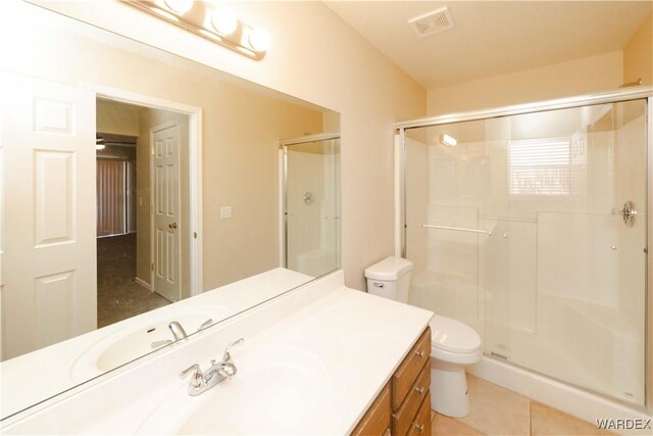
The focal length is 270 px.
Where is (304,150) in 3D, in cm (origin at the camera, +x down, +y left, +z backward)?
(-35, 11, -143)

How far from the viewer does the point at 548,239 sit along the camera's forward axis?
7.28 ft

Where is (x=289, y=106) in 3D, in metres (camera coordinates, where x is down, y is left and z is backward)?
(-0.53, 0.18, -1.31)

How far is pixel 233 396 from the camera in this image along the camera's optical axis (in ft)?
2.67

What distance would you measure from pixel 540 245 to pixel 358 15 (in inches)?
86.4

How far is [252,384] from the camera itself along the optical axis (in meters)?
0.88

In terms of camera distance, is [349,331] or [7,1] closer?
[7,1]

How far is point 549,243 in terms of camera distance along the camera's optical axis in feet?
7.25

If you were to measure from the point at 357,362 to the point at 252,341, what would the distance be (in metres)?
0.41

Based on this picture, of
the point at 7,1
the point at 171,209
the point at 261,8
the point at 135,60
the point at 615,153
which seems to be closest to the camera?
the point at 7,1

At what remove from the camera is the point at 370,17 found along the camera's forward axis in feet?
5.32

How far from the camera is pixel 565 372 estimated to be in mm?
1805

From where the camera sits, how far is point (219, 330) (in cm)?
97

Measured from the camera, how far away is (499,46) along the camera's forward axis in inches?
78.1

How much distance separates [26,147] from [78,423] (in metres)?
0.65

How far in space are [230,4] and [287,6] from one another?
35cm

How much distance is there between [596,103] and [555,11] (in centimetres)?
58

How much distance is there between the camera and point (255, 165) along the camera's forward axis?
1.21 m

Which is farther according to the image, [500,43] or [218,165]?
[500,43]

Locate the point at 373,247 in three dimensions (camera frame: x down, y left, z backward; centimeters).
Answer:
(22, -35, -203)

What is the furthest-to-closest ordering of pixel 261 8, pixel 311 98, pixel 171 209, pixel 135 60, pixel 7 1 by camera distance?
pixel 311 98
pixel 261 8
pixel 171 209
pixel 135 60
pixel 7 1

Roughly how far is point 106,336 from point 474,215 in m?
2.59

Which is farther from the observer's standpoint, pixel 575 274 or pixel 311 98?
pixel 575 274
